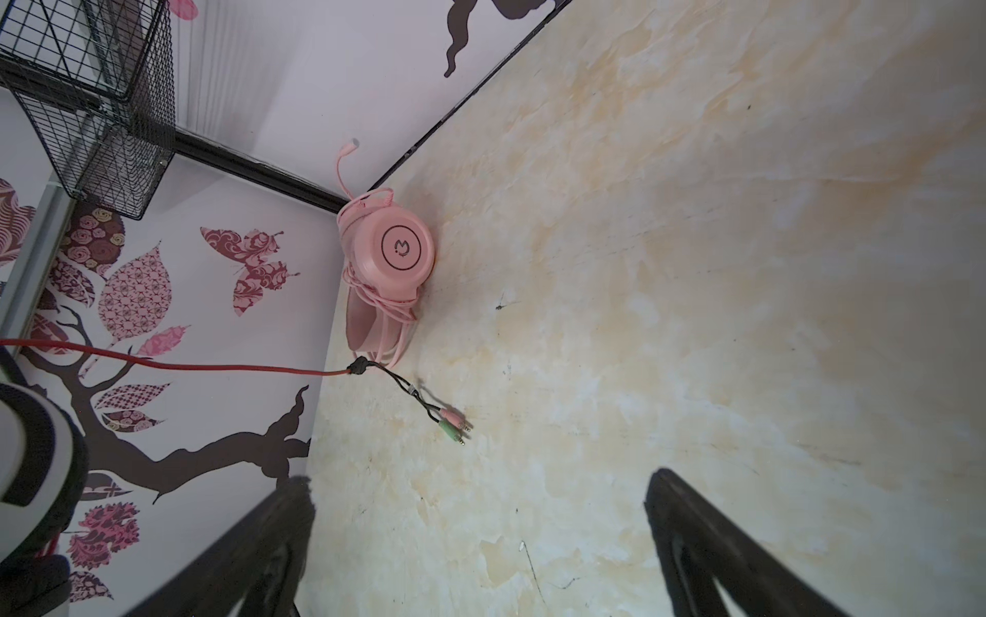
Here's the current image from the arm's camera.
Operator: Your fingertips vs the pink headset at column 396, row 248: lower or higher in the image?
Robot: lower
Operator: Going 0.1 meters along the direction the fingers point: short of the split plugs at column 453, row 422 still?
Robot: yep
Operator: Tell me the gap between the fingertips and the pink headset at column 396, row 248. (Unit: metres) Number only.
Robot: 0.350
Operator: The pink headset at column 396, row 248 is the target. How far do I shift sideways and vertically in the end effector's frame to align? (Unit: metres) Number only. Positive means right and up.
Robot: (-0.094, -0.055)
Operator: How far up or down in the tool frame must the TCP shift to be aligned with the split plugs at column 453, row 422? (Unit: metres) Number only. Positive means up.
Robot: -0.180
